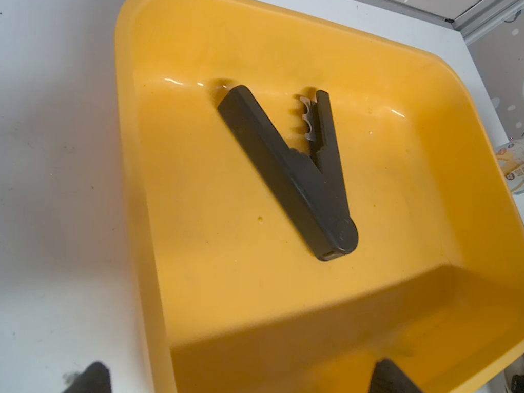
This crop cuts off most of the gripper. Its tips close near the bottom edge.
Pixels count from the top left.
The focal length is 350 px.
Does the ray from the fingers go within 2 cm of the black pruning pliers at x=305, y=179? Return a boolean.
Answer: False
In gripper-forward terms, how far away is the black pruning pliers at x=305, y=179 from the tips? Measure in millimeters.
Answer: Around 163 mm forward.
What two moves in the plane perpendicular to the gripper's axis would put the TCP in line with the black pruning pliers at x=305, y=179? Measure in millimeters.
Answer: It's 48 mm right and 25 mm down.
